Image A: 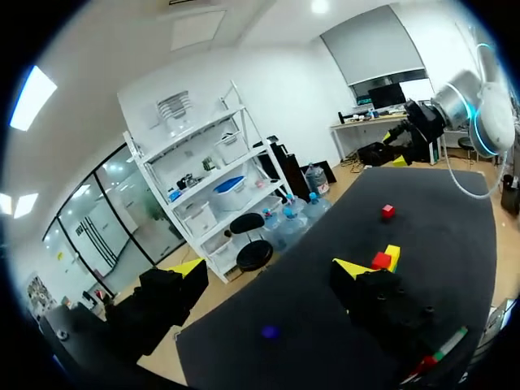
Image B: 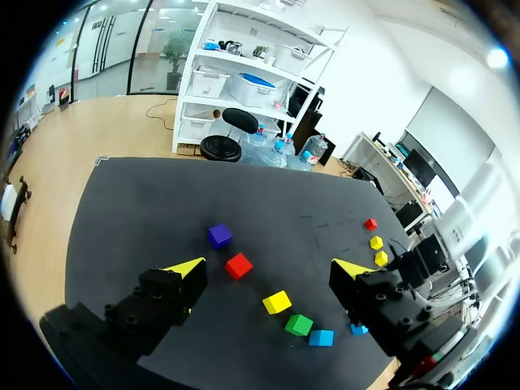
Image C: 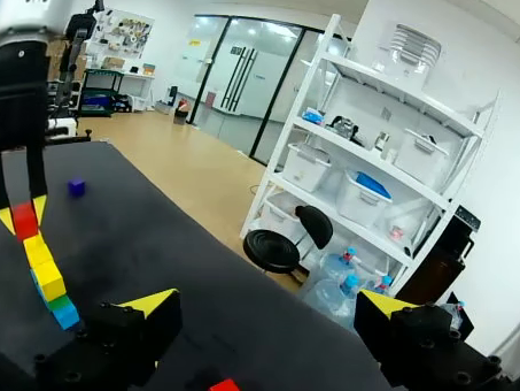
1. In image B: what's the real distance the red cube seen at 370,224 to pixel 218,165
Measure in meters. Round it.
That's roughly 0.5 m.
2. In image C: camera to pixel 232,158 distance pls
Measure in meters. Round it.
The camera is 3.4 m from pixel 232,158.
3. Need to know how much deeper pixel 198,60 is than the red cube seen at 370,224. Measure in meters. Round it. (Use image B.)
0.6 m, approximately.
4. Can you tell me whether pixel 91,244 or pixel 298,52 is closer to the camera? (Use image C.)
That's pixel 91,244.
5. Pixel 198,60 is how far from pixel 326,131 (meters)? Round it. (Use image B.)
approx 2.0 m
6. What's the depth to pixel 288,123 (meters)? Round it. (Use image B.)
Depth: 1.8 m.
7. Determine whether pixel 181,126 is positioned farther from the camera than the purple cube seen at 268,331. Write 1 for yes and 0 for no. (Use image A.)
1
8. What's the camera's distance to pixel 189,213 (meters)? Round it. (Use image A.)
It's 1.5 m away.
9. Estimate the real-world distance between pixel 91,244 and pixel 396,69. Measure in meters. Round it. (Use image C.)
Around 1.6 m.
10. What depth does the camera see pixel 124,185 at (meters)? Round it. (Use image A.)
It's roughly 2.3 m from the lens.
